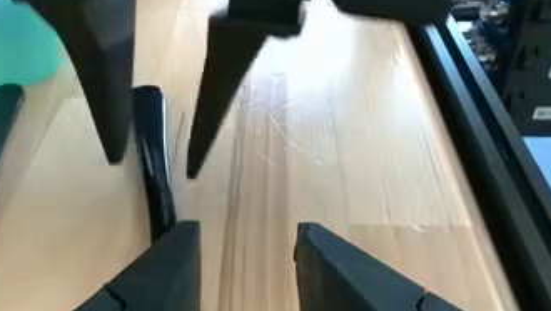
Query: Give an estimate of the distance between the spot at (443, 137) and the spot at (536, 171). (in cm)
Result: 4 centimeters
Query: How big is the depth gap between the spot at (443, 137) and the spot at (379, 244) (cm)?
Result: 5 centimeters
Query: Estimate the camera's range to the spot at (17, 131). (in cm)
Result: 26 centimeters
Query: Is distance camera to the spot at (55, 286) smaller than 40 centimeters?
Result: Yes
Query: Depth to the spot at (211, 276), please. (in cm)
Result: 19 centimeters
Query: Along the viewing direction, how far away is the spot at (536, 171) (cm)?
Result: 24 centimeters
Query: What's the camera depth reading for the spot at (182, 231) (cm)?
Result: 10 centimeters
